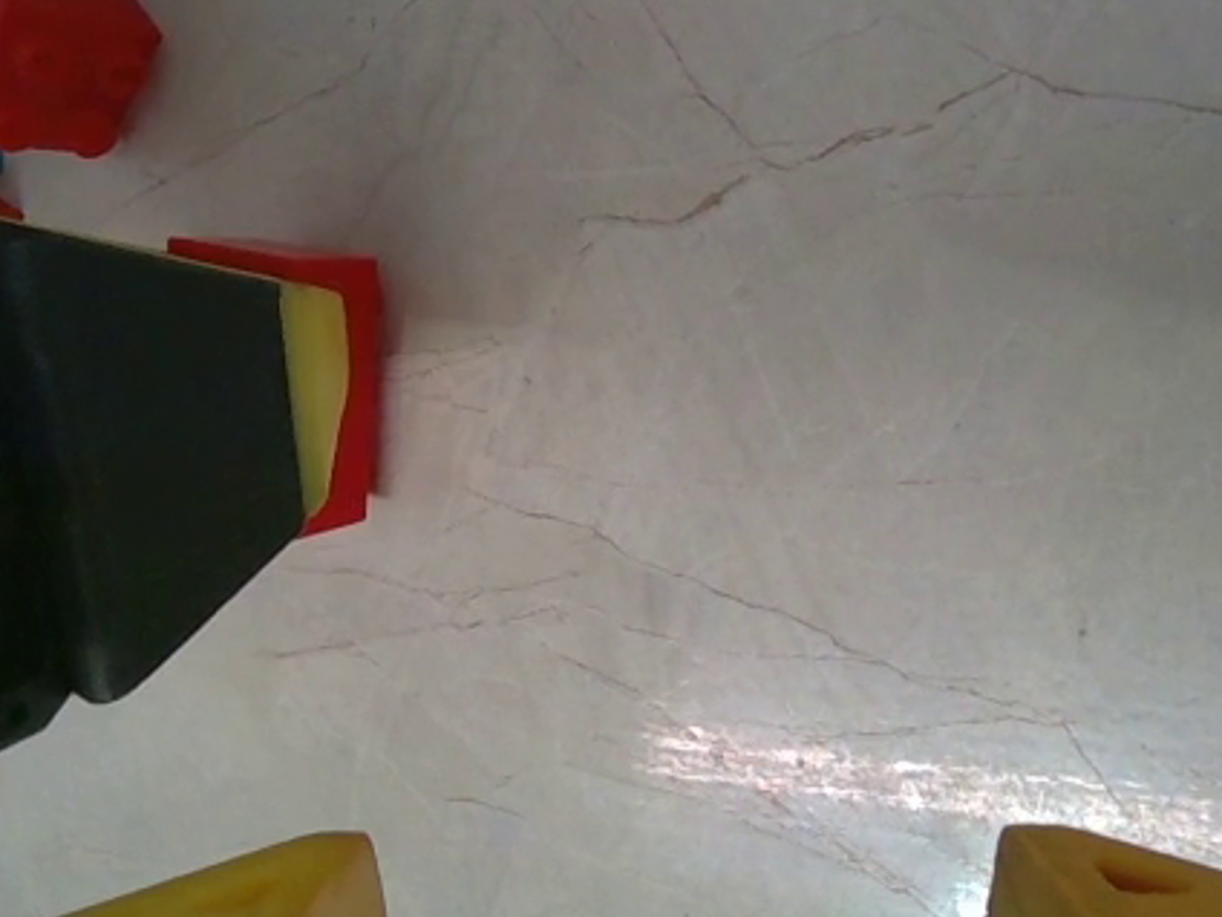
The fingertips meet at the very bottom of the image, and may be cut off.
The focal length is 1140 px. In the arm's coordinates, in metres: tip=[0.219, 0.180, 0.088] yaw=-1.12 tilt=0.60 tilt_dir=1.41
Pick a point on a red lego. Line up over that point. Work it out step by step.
Red lego: pixel (18, 15)
Going straight down, the gripper lands at: (951, 646)
Gap right in the picture ~ -0.158 m
Gap up in the picture ~ 0.102 m
Picture right, in the arm's axes = (cos(yaw), sin(yaw)) = (cos(-1.12), sin(-1.12)) = (0.436, -0.900)
Picture up, in the arm's axes = (-sin(yaw), cos(yaw)) = (0.900, 0.436)
Move = gap right * picture right + gap up * picture up = -0.158 * (0.436, -0.900) + 0.102 * (0.900, 0.436) = (0.023, 0.187) m
New position = tip + move = (0.219, 0.180) + (0.023, 0.187) = (0.242, 0.367) m
Length of the move = sqrt(0.023**2 + 0.187**2) = 0.188 m
Already lined up (within 0.02 m)? 0.188 >= 0.02, so no
